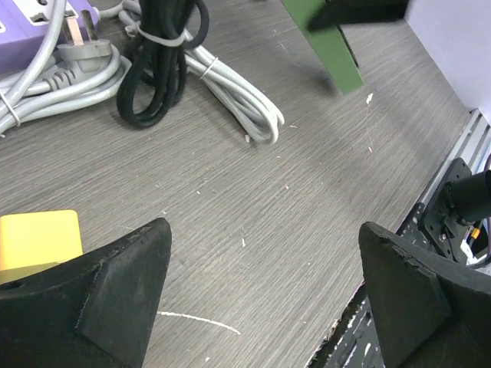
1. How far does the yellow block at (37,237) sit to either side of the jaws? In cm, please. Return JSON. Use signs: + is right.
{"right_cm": -13.0}
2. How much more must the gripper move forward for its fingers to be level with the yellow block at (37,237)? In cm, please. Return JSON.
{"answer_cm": 1.6}
